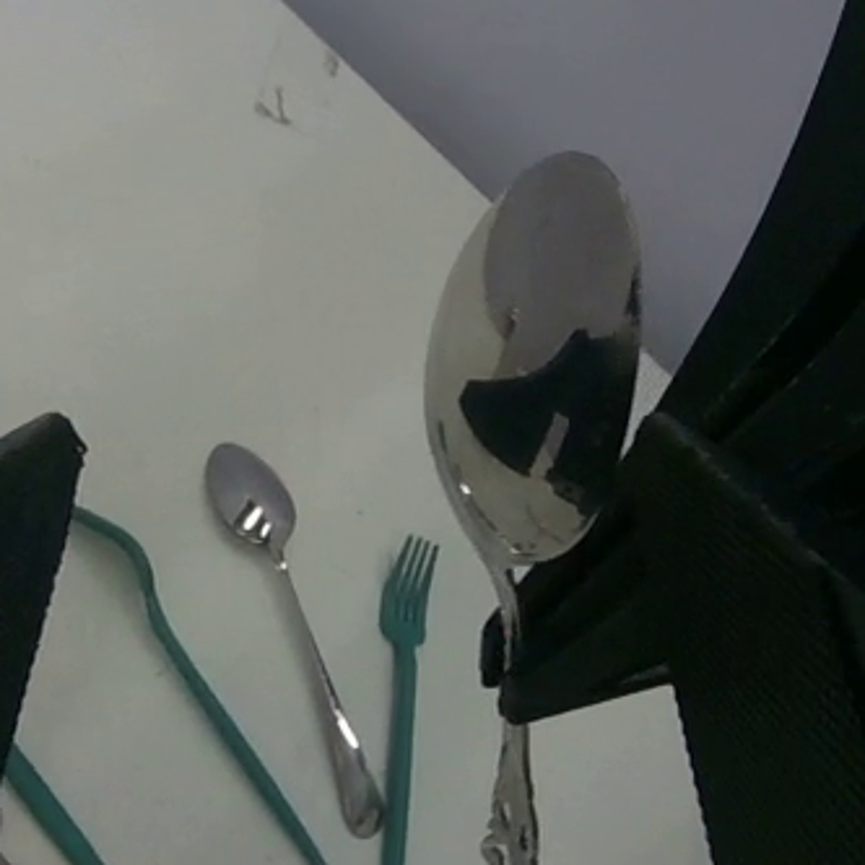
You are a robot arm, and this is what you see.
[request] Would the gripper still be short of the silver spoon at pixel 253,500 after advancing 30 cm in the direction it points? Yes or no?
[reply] no
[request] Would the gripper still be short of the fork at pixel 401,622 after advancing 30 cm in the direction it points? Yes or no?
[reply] no
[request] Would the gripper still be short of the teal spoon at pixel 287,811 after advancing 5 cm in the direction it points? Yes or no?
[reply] no
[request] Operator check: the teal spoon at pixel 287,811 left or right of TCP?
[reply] left
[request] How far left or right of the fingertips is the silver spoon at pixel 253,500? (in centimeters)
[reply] left: 5.4
